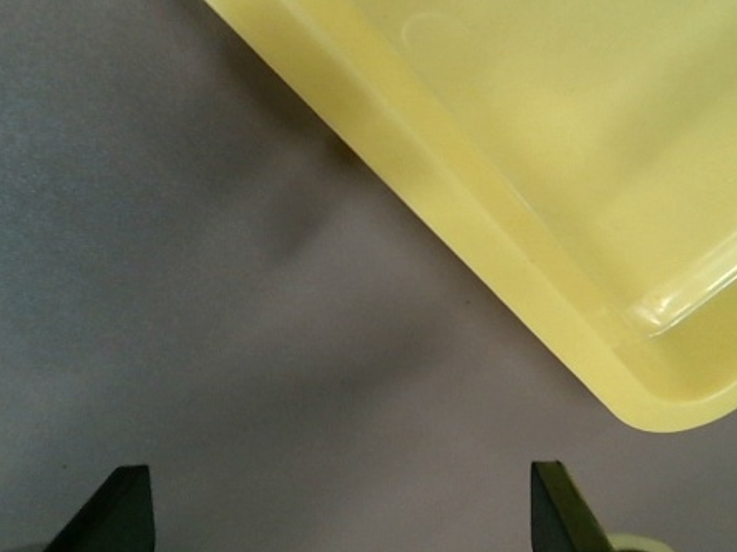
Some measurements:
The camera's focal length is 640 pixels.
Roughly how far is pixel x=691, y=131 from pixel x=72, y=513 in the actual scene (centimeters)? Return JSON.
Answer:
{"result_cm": 25.8}
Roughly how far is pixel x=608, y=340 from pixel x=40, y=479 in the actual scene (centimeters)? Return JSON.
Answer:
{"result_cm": 20.6}
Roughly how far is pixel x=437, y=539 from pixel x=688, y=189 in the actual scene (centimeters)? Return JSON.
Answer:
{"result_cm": 18.3}
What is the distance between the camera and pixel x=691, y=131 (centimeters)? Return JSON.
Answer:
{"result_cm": 20.5}
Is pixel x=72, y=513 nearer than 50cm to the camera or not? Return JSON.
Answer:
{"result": true}
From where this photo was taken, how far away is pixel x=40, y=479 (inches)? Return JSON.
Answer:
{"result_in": 9.2}
